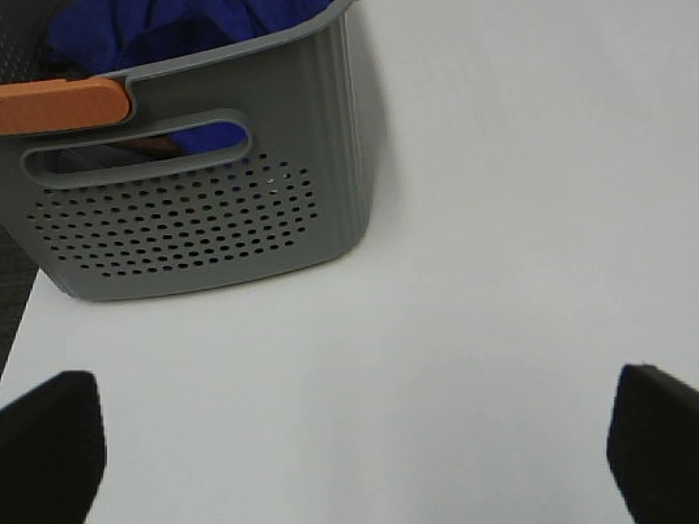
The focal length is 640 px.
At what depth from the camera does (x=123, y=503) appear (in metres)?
0.373

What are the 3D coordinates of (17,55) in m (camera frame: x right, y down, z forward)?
(-0.253, -0.158, 0.496)

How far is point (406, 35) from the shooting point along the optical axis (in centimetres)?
62.7

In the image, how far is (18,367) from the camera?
1.437ft

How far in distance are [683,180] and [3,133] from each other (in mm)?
442

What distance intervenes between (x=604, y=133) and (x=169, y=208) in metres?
0.343

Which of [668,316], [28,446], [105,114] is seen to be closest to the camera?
[28,446]

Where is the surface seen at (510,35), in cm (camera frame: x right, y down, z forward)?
(15.2, -21.5, 60.8)

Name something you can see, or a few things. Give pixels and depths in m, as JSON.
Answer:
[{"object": "grey basket", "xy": [203, 208], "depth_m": 0.390}, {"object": "blue towel", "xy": [190, 7], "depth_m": 0.530}]

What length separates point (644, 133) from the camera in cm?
50.6

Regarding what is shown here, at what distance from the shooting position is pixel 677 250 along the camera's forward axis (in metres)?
0.435

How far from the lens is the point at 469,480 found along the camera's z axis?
0.358 meters

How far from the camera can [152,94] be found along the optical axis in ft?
1.026

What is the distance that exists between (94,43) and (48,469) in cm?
48.3

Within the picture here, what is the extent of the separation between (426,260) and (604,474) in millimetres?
175

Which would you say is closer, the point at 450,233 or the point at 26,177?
the point at 26,177

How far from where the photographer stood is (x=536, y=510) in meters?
0.344

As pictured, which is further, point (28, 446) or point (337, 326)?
point (337, 326)
